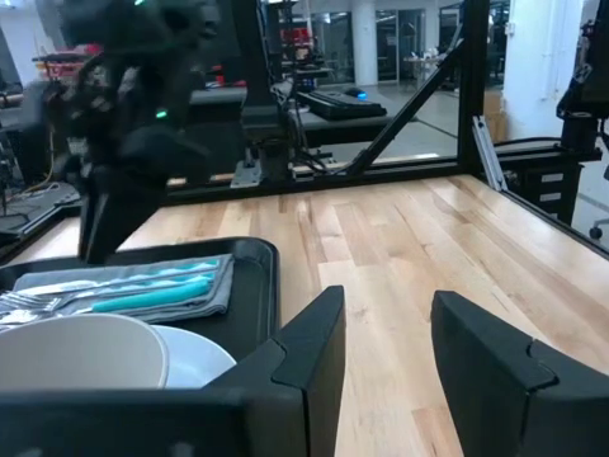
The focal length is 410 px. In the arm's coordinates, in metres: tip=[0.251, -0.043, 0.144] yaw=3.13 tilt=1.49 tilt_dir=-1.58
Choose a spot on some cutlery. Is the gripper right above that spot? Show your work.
Cutlery: at (132, 301)
Where the gripper would land: below the image
Gap right in the image ≈ -0.237 m
Gap up in the image ≈ 0.247 m
Image right, in the arm's axes = (cos(yaw), sin(yaw)) = (cos(3.13), sin(3.13)) = (-1.000, 0.012)
Image up, in the arm's axes = (-sin(yaw), cos(yaw)) = (-0.012, -1.000)
Move = gap right × image right + gap up × image up = -0.237 × (-1.000, 0.012) + 0.247 × (-0.012, -1.000) = (0.234, -0.250) m
Goal = tip + move = (0.251, -0.043) + (0.234, -0.250) = (0.485, -0.293) m
Length of the move = √(0.234² + (-0.250)²) = 0.342 m
Lined up (within 0.02 m)? 0.342 ≥ 0.02, so no
